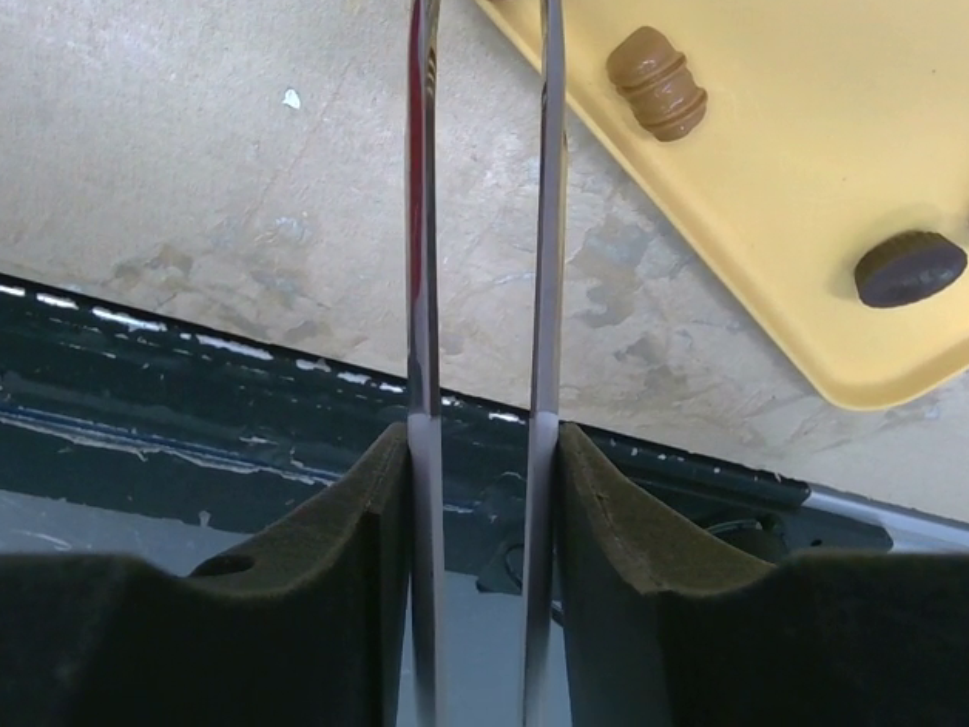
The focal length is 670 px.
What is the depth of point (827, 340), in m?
0.28
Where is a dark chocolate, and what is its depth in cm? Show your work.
Location: (914, 264)
Edge pixels: (896, 237), (922, 298)
Size in pixels = sqrt((922 - 896)^2 + (298 - 237)^2) = 66 px
Real size: about 2.4 cm
Distance from the camera = focal length * real size / size in pixels = 670 * 2.4 / 66 = 24.4 cm
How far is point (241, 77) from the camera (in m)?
0.20
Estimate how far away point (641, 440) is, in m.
0.32
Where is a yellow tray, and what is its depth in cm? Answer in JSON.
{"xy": [886, 90], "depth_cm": 21.7}
